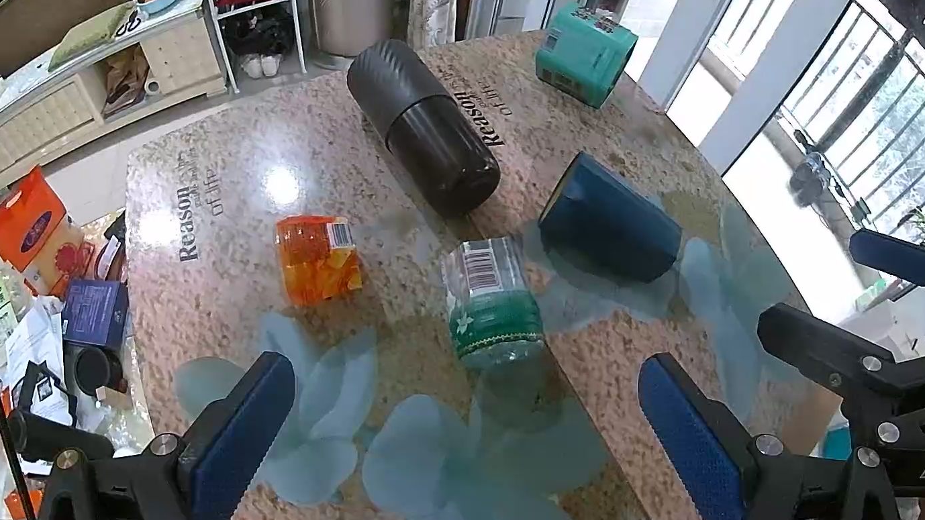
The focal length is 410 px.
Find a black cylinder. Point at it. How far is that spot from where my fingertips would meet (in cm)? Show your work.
Where the fingertips would meet: at (472, 346), depth ~ 13.1 cm
Black cylinder: at (419, 121), depth ~ 32.8 cm
Ahead = object depth - fingertip depth = 32.8 - 13.1 = 19.7 cm
Right of the fingertips ~ -4.4 cm
Down from the fingertips ~ -13.2 cm
Total distance = sqrt(ahead**2 + right**2 + down**2) = sqrt(19.7**2 + (-4.4)**2 + (-13.2)**2) = 24.1 cm
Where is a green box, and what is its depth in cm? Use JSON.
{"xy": [583, 54], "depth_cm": 40.9}
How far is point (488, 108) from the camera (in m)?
0.445
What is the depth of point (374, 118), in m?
0.353
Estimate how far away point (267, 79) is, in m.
1.479
